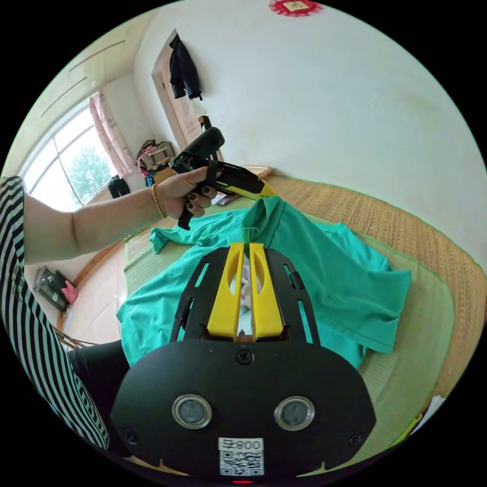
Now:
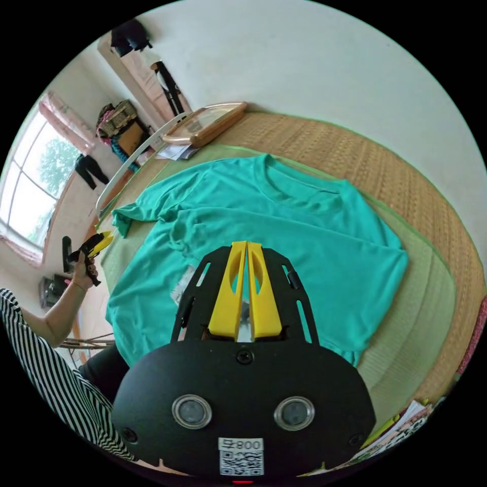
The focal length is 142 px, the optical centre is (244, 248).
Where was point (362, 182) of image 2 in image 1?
[354, 224]
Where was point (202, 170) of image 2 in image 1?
[235, 214]
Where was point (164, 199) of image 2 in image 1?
[203, 230]
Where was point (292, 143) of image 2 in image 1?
[304, 201]
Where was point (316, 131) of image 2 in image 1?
[322, 191]
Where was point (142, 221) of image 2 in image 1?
[179, 243]
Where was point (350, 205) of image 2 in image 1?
[343, 237]
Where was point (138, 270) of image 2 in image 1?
[169, 278]
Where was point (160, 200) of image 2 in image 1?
[199, 229]
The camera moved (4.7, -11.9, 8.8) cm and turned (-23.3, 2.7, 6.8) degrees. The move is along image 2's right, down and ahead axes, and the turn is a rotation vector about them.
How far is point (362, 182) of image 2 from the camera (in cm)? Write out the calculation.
In image 1: (354, 224)
Lens distortion: too large to triangulate
Estimated depth ≈ 27.7 cm
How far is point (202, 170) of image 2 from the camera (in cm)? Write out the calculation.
In image 1: (235, 214)
Lens distortion: too large to triangulate
Estimated depth ≈ 43.9 cm
